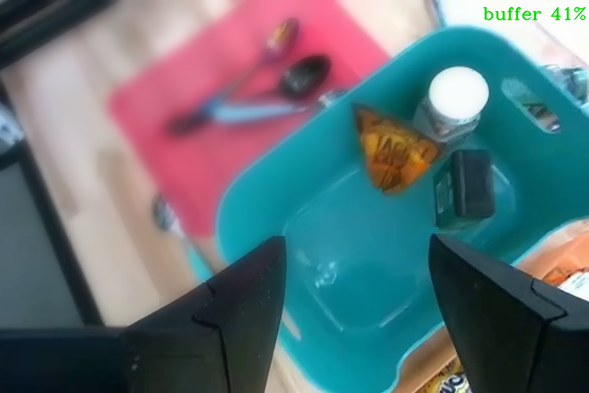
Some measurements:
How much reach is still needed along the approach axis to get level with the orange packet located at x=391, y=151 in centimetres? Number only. 21
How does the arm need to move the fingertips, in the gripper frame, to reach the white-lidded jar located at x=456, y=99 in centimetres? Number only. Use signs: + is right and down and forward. [+9, -3, +19]
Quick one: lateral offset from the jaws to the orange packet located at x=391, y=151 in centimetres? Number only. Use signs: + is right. +4
